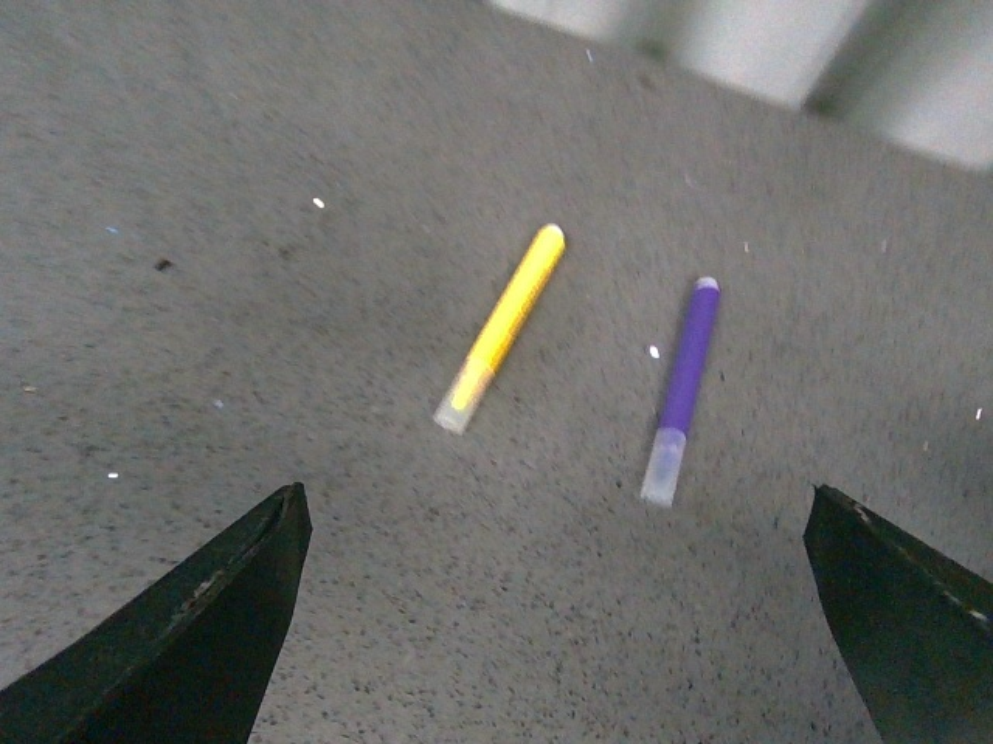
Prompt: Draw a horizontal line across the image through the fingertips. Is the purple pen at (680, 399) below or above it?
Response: Above.

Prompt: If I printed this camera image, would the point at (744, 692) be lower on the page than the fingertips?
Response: Yes.

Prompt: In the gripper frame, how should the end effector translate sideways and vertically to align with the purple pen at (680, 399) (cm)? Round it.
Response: 9 cm right; 10 cm down.

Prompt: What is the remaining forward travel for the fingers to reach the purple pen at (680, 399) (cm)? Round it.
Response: About 19 cm.

